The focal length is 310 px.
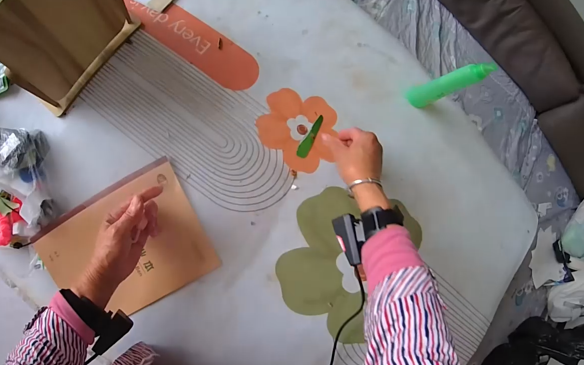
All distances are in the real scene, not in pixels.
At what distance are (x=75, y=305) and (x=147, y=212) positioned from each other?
0.524 feet

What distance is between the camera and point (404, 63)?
55.0 cm

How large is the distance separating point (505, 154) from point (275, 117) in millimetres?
1038

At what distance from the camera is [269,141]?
18.69 inches

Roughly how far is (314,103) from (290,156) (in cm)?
9.8

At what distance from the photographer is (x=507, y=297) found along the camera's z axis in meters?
1.022

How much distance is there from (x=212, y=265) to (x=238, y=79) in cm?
29.4

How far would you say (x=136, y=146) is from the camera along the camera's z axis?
424 millimetres

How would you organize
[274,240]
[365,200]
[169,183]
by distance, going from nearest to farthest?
[365,200], [169,183], [274,240]

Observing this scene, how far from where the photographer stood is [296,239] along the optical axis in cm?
47.8

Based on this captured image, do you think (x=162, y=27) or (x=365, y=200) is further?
(x=162, y=27)

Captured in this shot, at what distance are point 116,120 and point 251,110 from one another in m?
0.216

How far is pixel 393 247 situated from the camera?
33.2 cm

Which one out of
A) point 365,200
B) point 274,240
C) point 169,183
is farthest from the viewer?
point 274,240

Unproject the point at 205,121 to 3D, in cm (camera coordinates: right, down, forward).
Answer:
(-13.1, -9.5, 45.3)

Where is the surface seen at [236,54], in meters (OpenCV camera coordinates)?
(-0.090, -0.210, 0.468)

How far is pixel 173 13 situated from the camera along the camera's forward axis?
44.5 centimetres

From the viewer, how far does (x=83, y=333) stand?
0.908ft

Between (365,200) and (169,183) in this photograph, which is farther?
(169,183)

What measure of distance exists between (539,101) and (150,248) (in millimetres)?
1610

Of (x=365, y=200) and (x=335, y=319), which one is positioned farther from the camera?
(x=335, y=319)

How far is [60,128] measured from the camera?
38.9cm

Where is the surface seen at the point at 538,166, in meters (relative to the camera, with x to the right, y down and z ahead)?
(1.157, -0.108, 1.111)
